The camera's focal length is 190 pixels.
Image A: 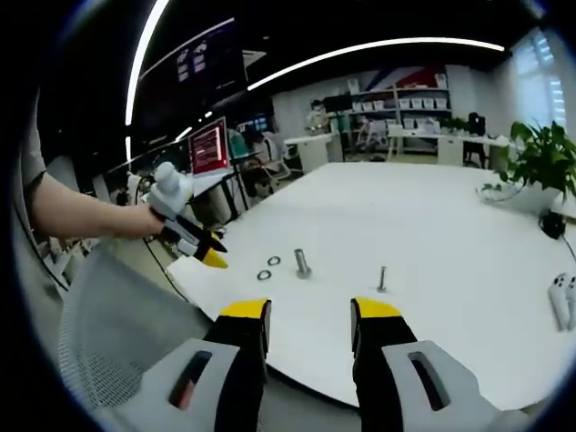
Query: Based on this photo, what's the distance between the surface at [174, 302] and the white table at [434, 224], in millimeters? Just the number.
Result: 685
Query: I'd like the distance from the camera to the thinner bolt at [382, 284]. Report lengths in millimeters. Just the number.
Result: 301
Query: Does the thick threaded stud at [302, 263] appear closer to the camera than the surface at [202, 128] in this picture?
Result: Yes.
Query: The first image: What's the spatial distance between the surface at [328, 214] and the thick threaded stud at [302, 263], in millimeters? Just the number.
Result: 290
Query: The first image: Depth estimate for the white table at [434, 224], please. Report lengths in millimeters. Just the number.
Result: 422
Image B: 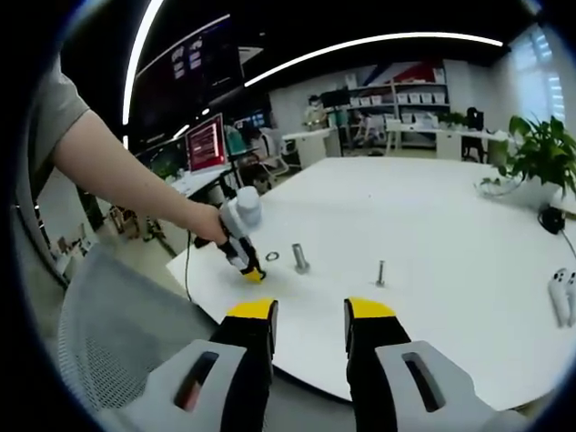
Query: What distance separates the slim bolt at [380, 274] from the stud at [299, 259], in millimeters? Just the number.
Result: 167
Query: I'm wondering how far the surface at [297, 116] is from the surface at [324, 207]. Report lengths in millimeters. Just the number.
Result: 5736
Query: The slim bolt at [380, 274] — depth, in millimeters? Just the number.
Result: 297
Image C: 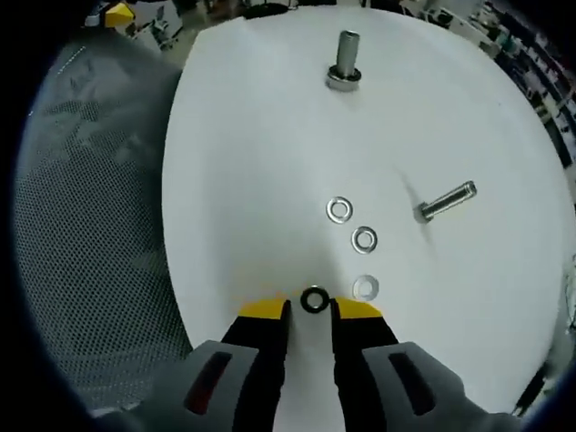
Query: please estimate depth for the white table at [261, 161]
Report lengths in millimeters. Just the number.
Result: 154
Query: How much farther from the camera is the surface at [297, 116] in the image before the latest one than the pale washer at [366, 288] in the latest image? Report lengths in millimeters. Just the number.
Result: 5355
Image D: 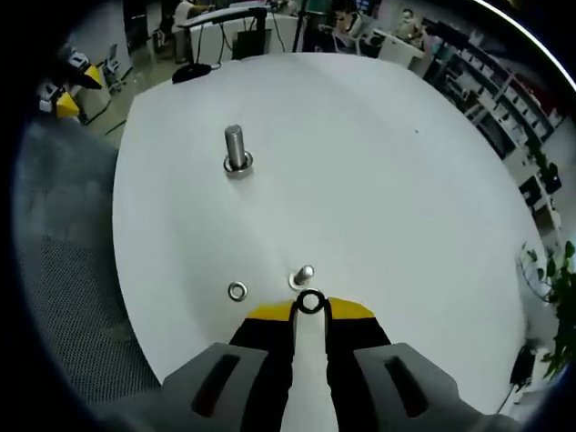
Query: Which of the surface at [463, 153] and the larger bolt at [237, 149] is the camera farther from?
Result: surface at [463, 153]
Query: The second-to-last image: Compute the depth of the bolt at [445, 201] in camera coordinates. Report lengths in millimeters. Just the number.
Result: 96
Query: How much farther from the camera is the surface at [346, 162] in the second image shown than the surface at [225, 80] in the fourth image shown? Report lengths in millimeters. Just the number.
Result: 758
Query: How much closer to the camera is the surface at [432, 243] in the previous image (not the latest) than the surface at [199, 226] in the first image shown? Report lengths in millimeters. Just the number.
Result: 210
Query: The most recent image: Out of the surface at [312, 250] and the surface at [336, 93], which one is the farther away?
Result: surface at [336, 93]
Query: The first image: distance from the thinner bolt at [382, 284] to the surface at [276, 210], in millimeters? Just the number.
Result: 539
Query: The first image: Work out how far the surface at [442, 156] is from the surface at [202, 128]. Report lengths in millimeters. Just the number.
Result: 2899
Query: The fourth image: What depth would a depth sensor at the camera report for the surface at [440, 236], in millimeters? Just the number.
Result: 223
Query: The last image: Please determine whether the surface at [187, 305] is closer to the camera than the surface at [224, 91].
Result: Yes.
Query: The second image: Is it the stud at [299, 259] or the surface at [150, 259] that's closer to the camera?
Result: stud at [299, 259]
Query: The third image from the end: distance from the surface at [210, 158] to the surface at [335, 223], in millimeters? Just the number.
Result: 648
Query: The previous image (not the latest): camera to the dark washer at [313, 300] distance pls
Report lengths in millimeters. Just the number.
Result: 123
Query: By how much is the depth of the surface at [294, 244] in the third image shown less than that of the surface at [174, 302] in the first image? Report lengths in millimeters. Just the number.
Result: 210
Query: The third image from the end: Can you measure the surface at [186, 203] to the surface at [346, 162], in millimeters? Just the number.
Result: 1027
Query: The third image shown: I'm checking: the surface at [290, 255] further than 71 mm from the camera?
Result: Yes.
